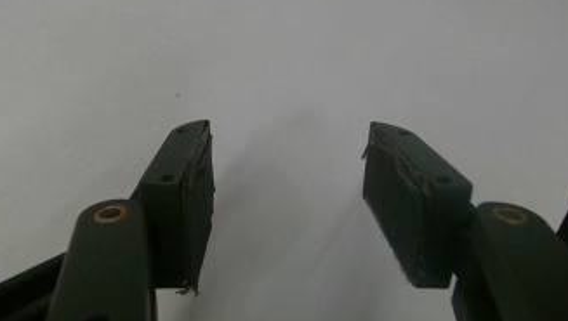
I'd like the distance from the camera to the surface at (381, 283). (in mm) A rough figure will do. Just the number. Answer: 127
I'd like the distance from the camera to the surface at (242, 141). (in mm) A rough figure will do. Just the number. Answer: 132
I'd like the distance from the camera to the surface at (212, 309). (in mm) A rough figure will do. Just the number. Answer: 119
